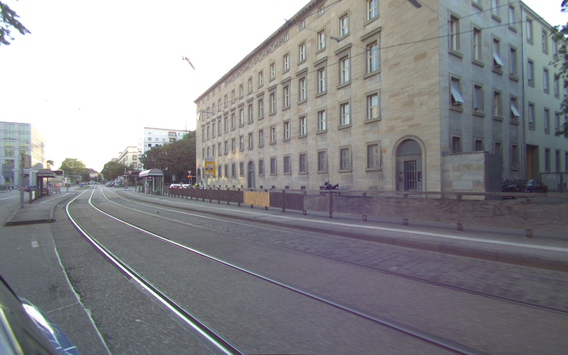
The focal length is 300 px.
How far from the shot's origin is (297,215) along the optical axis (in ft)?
40.0

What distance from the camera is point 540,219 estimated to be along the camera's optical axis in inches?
256

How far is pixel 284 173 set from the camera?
3697cm

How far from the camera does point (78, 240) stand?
26.0 ft

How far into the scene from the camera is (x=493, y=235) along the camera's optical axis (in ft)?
23.2

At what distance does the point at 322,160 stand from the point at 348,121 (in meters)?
4.88

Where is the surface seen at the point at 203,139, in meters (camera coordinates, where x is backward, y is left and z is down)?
(-65.82, 17.03, -8.00)

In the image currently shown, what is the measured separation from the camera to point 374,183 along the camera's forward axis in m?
25.0

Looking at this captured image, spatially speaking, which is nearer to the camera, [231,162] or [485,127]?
[485,127]

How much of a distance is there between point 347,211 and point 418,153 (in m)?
14.3

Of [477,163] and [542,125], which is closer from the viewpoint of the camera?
[477,163]

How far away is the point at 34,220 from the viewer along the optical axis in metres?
11.9

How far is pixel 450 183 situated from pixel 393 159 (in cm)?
458

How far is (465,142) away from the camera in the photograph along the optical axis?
2193 centimetres

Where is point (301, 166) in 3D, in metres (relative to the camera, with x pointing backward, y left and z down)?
(-34.08, -2.51, -1.08)

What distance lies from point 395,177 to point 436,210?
15.9 metres

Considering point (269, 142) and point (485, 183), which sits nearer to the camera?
point (485, 183)

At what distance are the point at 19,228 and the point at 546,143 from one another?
1678 inches

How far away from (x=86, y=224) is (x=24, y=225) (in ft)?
7.43

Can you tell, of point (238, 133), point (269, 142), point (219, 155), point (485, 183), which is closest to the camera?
point (485, 183)

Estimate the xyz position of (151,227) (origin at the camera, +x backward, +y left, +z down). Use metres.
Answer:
(-10.23, 4.45, 1.71)

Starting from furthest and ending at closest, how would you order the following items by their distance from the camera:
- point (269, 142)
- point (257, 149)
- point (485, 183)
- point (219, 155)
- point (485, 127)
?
point (219, 155) → point (257, 149) → point (269, 142) → point (485, 127) → point (485, 183)

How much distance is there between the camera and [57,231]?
32.2 ft
